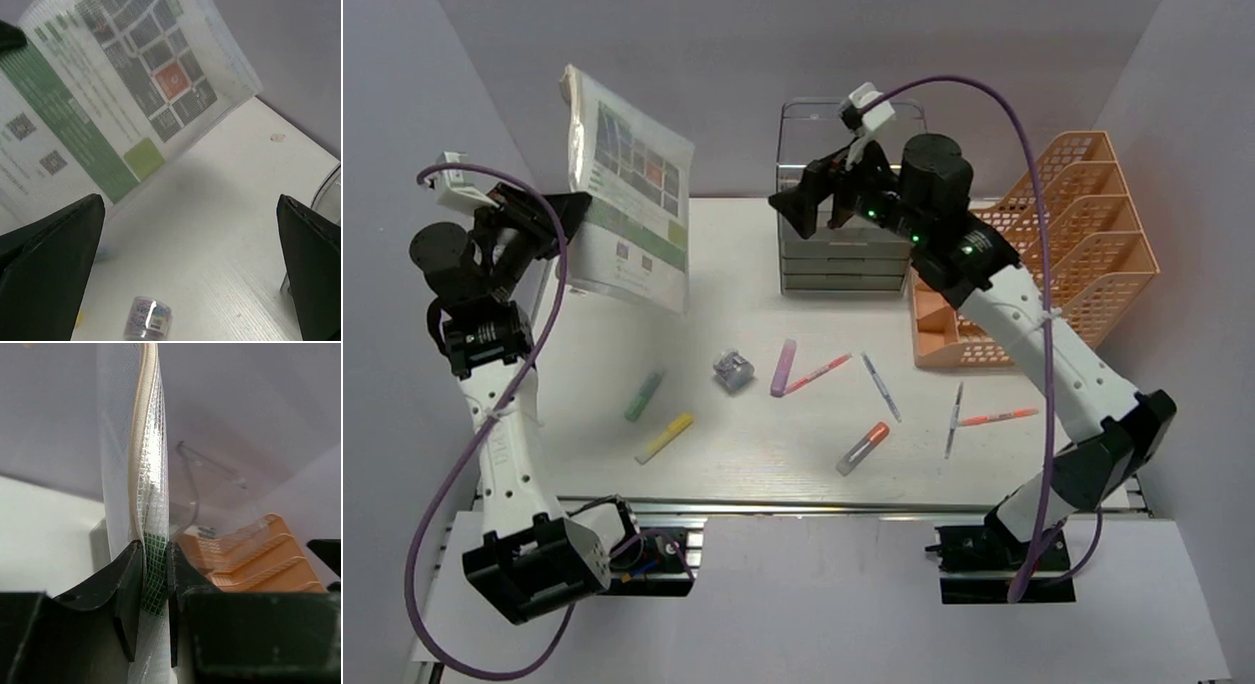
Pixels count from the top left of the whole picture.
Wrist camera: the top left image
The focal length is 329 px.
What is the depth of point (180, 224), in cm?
60.2
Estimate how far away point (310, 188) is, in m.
0.62
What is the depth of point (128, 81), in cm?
35.4
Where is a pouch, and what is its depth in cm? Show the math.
Pixel: (112, 86)
Opposite edges: (24, 14), (174, 158)
Span in pixels = sqrt((174 - 24)**2 + (158 - 14)**2) = 208 px
Real span ~ 21.4 cm
Depth = focal length * real span / span in pixels = 329 * 21.4 / 208 = 33.8 cm
